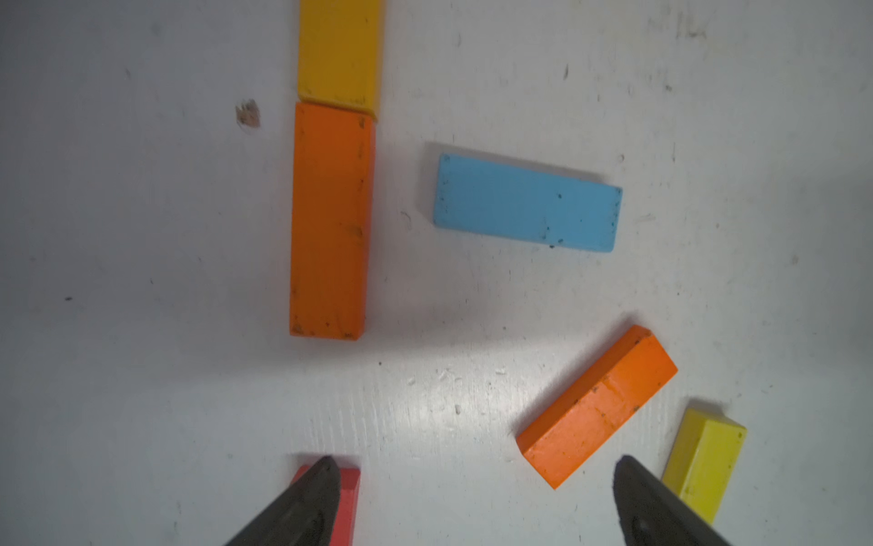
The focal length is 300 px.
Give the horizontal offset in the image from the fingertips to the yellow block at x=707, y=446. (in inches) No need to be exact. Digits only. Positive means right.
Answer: 5
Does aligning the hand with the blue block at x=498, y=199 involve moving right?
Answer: Yes.
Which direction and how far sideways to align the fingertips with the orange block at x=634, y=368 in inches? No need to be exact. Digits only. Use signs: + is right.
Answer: 3
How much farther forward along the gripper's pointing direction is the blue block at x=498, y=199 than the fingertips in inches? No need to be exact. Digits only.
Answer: 3
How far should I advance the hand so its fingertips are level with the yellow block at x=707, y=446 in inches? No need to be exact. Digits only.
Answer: 2
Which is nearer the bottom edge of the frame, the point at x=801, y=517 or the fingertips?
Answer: The point at x=801, y=517.
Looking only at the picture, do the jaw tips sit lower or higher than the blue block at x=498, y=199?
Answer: Lower.
